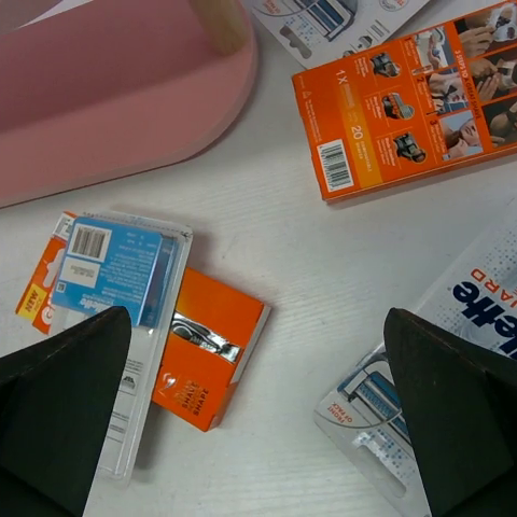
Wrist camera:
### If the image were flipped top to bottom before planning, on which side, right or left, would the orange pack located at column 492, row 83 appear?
right

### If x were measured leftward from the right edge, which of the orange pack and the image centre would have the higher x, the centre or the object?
the centre

